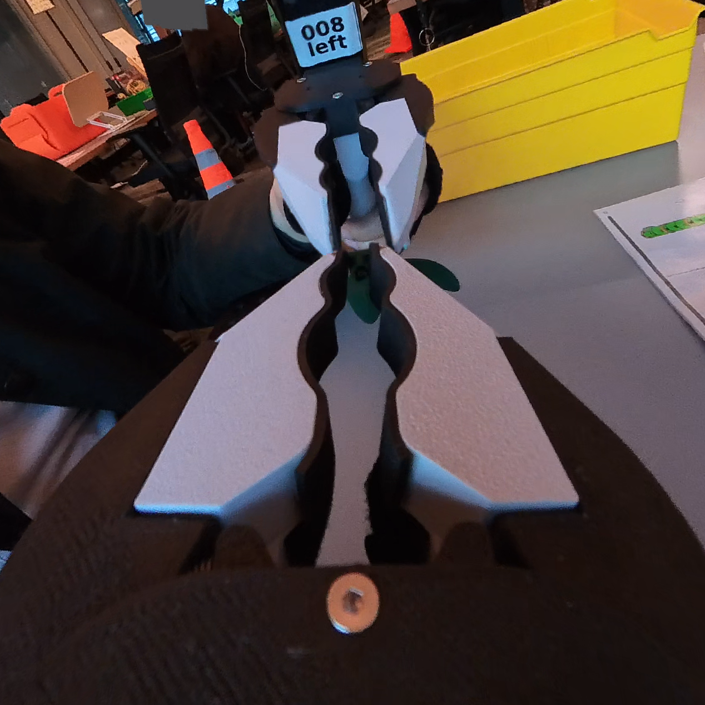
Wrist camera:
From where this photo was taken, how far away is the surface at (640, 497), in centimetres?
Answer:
6.8
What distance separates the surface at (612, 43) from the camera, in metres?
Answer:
0.303
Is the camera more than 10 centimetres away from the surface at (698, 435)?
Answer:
yes
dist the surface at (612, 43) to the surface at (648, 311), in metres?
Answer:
0.216
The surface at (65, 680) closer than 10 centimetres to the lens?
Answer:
yes
